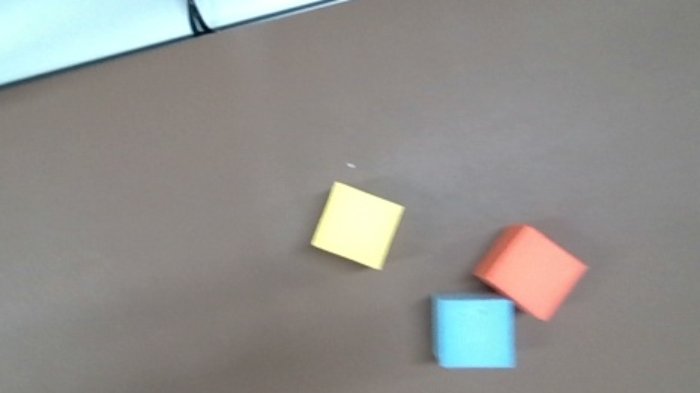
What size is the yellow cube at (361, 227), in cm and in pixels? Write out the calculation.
Real span ≈ 6.4 cm
Opposite edges: (323, 213), (392, 239)
Span in pixels = √((392 − 323)² + (239 − 213)²) = 74 px
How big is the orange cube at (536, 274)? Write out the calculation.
Real span ≈ 7.6 cm
Opposite edges: (494, 244), (566, 296)
Span in pixels = √((566 − 494)² + (296 − 244)²) = 89 px
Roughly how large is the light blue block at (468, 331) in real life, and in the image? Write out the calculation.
Real span ≈ 7.0 cm
Opposite edges: (433, 331), (514, 331)
Span in pixels = 514 − 433 = 81 px
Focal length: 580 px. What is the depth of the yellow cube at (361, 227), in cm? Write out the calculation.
Depth = focal length × real span ÷ span in pixels = 580 × 6.4 ÷ 74 = 50.2 cm
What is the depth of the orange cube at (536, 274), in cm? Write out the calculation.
Depth = focal length × real span ÷ span in pixels = 580 × 7.6 ÷ 89 = 49.5 cm
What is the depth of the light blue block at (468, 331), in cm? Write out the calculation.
Depth = focal length × real span ÷ span in pixels = 580 × 7.0 ÷ 81 = 50.1 cm
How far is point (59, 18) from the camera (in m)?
0.599
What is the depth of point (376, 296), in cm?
56.7
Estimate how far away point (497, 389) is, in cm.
55.7
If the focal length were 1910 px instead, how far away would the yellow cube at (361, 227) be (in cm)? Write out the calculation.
Depth = focal length × real span ÷ span in pixels = 1910 × 6.4 ÷ 74 = 165.2 cm
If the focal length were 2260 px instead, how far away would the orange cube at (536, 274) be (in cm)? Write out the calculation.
Depth = focal length × real span ÷ span in pixels = 2260 × 7.6 ÷ 89 = 193.0 cm
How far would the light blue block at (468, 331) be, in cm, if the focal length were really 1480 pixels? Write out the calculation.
Depth = focal length × real span ÷ span in pixels = 1480 × 7.0 ÷ 81 = 127.9 cm
